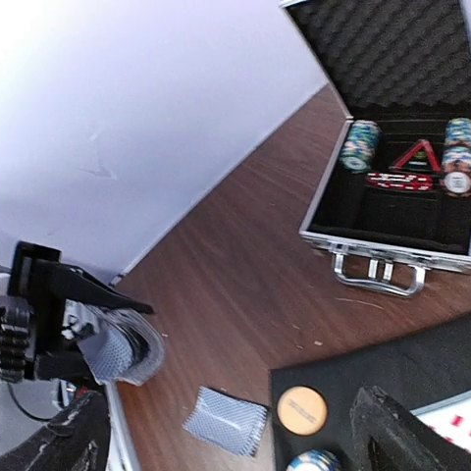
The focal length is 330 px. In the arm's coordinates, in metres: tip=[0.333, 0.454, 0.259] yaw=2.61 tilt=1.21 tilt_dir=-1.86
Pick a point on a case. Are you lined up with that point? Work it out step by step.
Case: pixel (395, 58)
Going straight down, the gripper lands at: (372, 442)
Gap right in the picture: about 0.175 m
Gap up in the picture: about 0.352 m
Picture right, in the arm's axes = (cos(yaw), sin(yaw)) = (cos(2.61), sin(2.61)) = (-0.862, 0.507)
Picture up, in the arm's axes = (-sin(yaw), cos(yaw)) = (-0.507, -0.862)
Move = gap right * picture right + gap up * picture up = 0.175 * (-0.862, 0.507) + 0.352 * (-0.507, -0.862) = (-0.329, -0.215) m
New position = tip + move = (0.333, 0.454) + (-0.329, -0.215) = (0.004, 0.239) m
Length of the move = sqrt((-0.329)^2 + (-0.215)^2) = 0.393 m
Lined up (within 0.02 m)? 0.393 >= 0.02, so no
